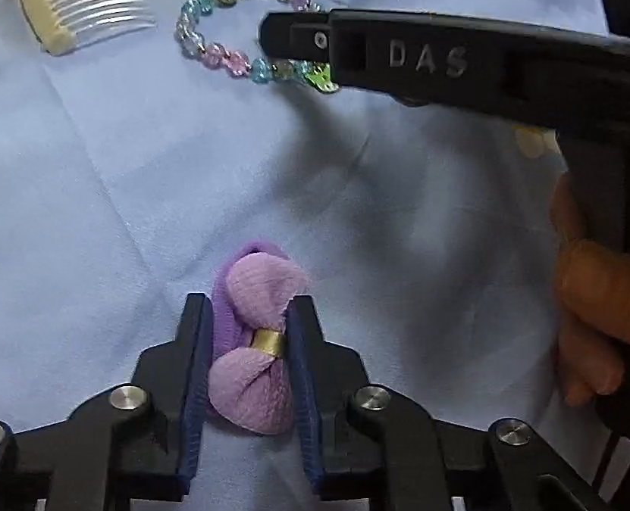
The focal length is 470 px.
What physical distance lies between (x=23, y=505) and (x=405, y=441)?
0.068m

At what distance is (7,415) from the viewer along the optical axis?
0.329 feet

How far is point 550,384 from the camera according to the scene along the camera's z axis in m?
0.158

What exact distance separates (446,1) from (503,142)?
9.8 cm

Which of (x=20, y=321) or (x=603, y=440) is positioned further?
(x=603, y=440)

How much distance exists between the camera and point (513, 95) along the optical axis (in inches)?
3.36

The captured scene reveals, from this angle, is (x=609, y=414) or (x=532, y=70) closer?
(x=532, y=70)

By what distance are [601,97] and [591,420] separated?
0.479 feet

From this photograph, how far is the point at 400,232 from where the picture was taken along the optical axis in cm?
15.8

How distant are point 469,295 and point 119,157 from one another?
0.409 ft

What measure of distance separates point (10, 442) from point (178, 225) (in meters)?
0.083

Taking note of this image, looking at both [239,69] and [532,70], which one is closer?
[532,70]

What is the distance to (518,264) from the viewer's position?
0.551 ft

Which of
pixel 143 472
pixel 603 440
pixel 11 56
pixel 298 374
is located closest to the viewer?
pixel 143 472

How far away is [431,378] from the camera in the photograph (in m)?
0.140

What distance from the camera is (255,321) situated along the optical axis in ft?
0.410

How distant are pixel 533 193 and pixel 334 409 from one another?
141 millimetres

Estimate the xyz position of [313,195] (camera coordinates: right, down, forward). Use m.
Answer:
(0.000, -0.020, 0.154)

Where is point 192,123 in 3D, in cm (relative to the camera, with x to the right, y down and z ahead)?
(-4.0, -4.4, 14.8)

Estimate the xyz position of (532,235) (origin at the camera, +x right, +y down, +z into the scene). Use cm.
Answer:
(8.8, -0.6, 17.5)

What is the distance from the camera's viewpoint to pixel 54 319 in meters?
0.114

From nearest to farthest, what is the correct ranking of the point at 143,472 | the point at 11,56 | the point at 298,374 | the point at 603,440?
1. the point at 143,472
2. the point at 298,374
3. the point at 11,56
4. the point at 603,440

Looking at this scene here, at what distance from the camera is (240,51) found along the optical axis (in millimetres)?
165
